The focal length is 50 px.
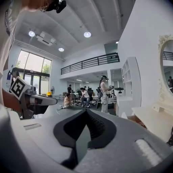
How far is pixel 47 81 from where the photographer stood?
4.556 m

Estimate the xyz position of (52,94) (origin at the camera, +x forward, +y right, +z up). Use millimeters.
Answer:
(4329, -3195, -768)

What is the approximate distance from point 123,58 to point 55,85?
6.152 metres

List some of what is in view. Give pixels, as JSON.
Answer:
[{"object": "drawer", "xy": [137, 120]}]

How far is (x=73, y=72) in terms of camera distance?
4658 millimetres

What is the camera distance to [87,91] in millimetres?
3193

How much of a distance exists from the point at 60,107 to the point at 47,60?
16.465 feet

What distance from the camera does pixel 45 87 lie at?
14.326 ft

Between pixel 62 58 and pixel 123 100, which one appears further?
pixel 62 58

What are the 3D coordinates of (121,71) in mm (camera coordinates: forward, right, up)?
(1873, 1505, 649)

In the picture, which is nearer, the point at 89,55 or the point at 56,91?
the point at 89,55

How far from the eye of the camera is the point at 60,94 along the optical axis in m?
5.559

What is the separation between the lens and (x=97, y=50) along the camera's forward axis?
3684mm

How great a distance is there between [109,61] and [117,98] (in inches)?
115.82

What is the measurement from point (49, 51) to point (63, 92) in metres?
4.836

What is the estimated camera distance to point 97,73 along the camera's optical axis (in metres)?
4.167

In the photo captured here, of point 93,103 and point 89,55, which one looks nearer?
point 93,103

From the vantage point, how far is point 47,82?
4.492 metres
